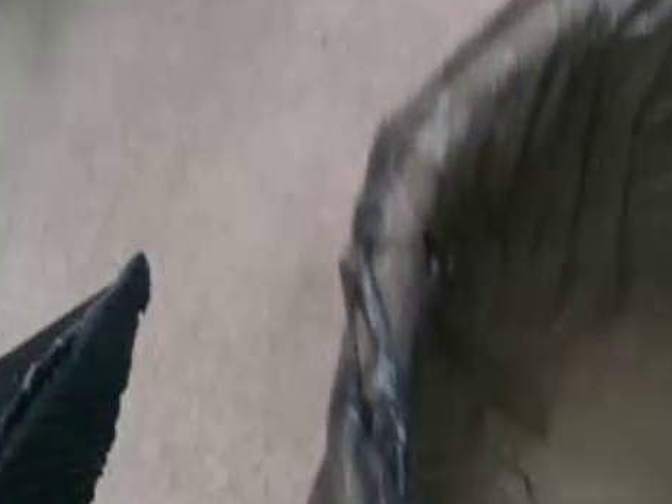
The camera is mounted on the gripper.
Can you tell how much farther the camera is from the spot at pixel (333, 80) than from the spot at pixel (270, 429) in centimetres? Leave out the unit. Answer: 12.4
How far from the spot at pixel (276, 106) is the spot at pixel (610, 471) in centimetres? Leave out the unit. Answer: 29.6
How far from the spot at pixel (79, 35) is the spot at pixel (327, 176) in centimetres? Leave out the unit. Answer: 22.5
Let me know the depth of the spot at pixel (79, 35). [centimetres] Leave out the unit. Answer: 56.8
Distance from camera: which is greater, the spot at pixel (610, 471) or the spot at pixel (327, 176)? Answer: spot at pixel (327, 176)
Depth estimate for the spot at pixel (396, 86), please. [centimetres] Leave out the unit. Answer: 53.2
